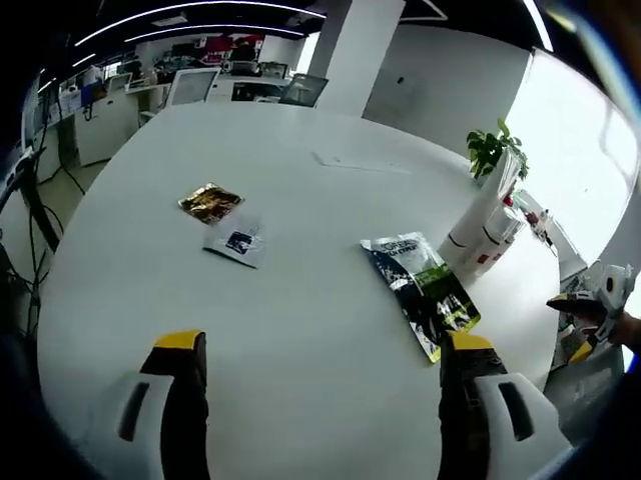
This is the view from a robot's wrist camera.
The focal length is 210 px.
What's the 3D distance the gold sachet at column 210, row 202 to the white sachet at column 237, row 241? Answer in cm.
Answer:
Somewhere around 7.6 cm.
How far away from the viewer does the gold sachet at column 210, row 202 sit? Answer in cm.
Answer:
Around 23.0 cm.
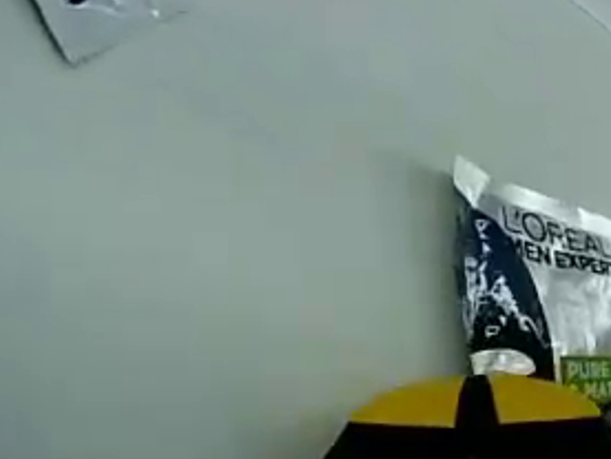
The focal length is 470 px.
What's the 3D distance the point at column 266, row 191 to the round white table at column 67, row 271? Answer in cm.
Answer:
Somewhere around 5.5 cm.
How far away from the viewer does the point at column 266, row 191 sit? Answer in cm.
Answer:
Around 12.2 cm.
